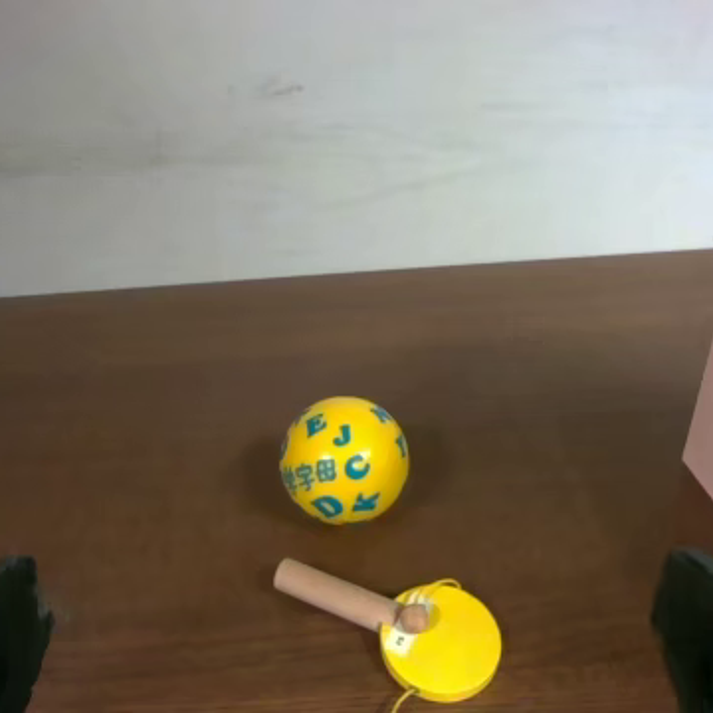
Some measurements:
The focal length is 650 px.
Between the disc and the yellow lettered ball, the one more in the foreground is the disc.
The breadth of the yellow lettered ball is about 0.062 m.
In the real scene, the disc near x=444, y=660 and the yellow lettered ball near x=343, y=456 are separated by 0.097 m, point to point.
